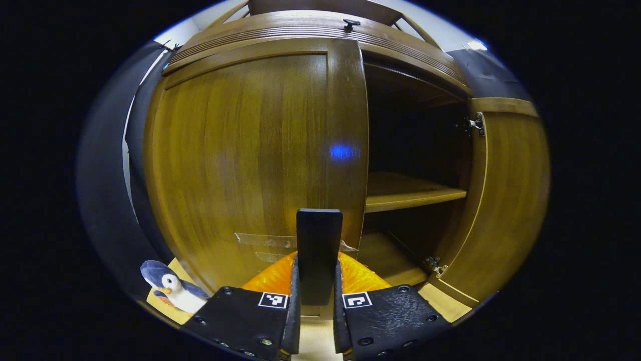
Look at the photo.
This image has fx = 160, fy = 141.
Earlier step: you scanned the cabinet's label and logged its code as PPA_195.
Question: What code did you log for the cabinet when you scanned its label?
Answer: The code I logged for the cabinet was PPA_195.

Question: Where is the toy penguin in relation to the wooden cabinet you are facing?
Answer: The toy penguin is next to the cabinet's lower left side.

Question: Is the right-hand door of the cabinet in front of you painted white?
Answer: No, the right-hand door is brown wood, not white.

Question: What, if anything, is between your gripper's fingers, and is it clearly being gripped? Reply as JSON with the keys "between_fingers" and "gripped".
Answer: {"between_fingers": "black upright rectangular object", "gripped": "unclear"}

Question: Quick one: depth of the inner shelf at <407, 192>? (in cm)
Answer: 23.3 centimetres, roughly.

